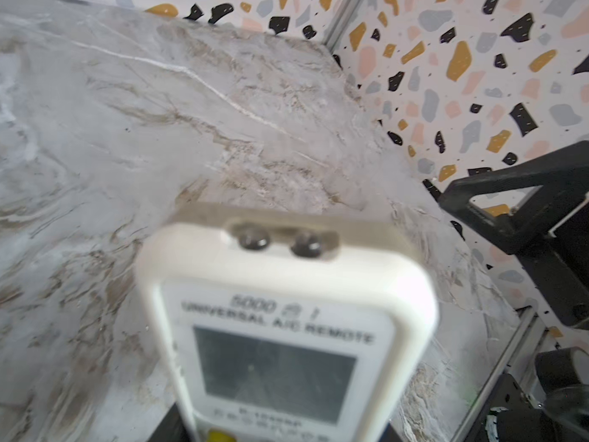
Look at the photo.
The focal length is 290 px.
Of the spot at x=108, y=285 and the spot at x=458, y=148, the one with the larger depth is the spot at x=458, y=148.
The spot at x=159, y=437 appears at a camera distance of 0.066 metres.
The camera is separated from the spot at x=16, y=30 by 0.330 metres.
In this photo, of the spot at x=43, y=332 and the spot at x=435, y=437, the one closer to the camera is the spot at x=43, y=332.
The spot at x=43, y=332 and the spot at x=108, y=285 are 0.056 metres apart.
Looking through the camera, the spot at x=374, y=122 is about 0.668 metres away.
